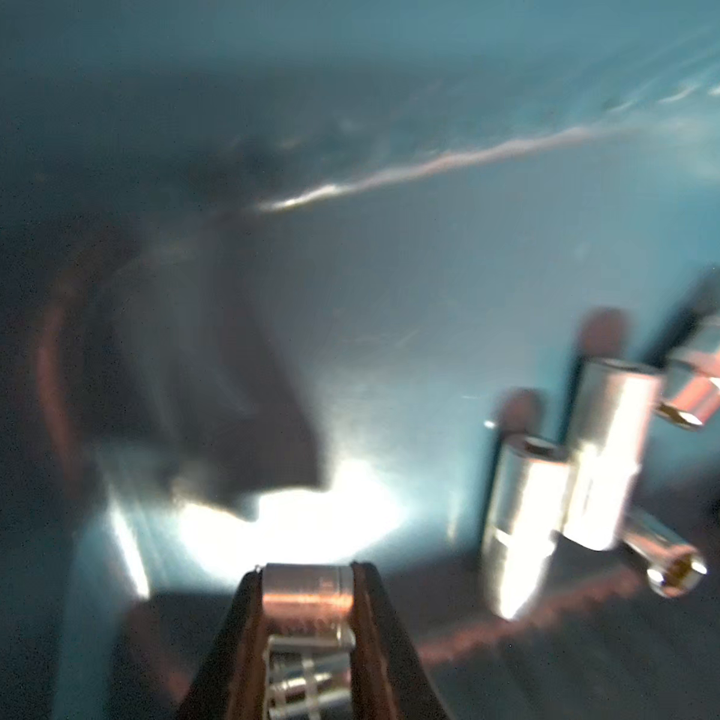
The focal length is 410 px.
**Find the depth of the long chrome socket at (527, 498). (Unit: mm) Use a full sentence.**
Relative to the camera, the long chrome socket at (527, 498) sits at a depth of 108 millimeters.

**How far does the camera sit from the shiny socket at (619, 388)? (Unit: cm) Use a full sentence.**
From the lens, the shiny socket at (619, 388) is about 10.1 centimeters away.

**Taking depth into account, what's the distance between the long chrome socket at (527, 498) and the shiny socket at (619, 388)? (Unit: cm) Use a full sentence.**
Measured in 3D, the distance from the long chrome socket at (527, 498) to the shiny socket at (619, 388) is 3.5 centimeters.

